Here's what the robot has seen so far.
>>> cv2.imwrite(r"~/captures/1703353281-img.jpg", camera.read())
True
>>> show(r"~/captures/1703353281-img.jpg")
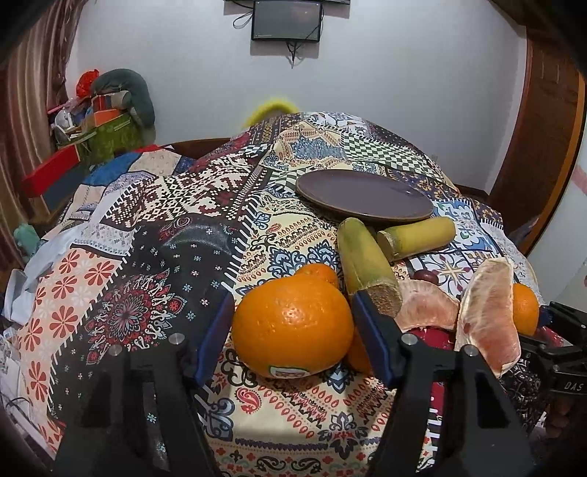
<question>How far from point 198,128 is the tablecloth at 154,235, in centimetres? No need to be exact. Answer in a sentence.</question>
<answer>A string stretched from the tablecloth at 154,235 to point 198,128 would measure 143 centimeters.</answer>
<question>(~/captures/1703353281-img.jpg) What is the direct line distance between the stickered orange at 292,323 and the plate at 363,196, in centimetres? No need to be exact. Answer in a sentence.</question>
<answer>The plate at 363,196 lies at a distance from the stickered orange at 292,323 of about 25 centimeters.</answer>
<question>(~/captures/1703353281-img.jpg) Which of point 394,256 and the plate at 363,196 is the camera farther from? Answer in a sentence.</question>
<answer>Of the pair point 394,256 and the plate at 363,196, the one farther out is the plate at 363,196.</answer>
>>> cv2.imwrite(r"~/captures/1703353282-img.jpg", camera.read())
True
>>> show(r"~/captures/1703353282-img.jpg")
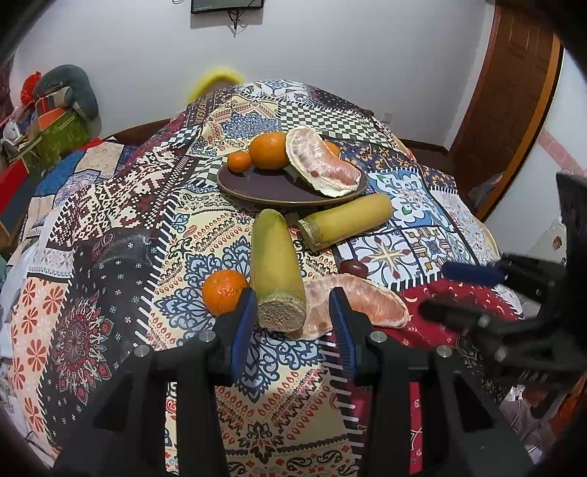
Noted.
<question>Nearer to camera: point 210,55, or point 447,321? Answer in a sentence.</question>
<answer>Between point 210,55 and point 447,321, the lens is nearest to point 447,321.</answer>
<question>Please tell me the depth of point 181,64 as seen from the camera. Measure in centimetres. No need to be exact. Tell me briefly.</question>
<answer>Point 181,64 appears at a camera distance of 91 centimeters.</answer>
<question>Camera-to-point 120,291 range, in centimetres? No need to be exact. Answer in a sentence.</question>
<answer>From the viewpoint of this photo, point 120,291 is 14 centimeters away.</answer>
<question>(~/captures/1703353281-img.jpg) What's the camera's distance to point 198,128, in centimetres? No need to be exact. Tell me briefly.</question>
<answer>The camera is separated from point 198,128 by 132 centimeters.</answer>
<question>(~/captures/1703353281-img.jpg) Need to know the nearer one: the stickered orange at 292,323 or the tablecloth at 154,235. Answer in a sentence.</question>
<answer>Out of the stickered orange at 292,323 and the tablecloth at 154,235, closest to the camera is the stickered orange.</answer>
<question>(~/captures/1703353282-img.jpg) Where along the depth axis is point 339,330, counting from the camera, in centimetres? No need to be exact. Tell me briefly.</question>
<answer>Point 339,330 is at a depth of 9 centimeters.</answer>
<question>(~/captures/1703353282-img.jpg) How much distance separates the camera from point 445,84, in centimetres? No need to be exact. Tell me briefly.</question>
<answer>Along the camera's viewing axis, point 445,84 is 128 centimeters out.</answer>
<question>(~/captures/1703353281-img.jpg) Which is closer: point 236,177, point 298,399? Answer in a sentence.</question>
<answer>The nearer to the camera, of point 236,177 and point 298,399, is point 298,399.</answer>
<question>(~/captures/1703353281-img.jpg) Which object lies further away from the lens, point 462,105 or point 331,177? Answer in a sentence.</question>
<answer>Ranking point 462,105 and point 331,177 by depth, the farther comes out as point 462,105.</answer>
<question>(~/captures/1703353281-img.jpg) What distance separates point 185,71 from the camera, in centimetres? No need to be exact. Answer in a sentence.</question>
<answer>By my estimate, point 185,71 is 103 centimeters from the camera.</answer>
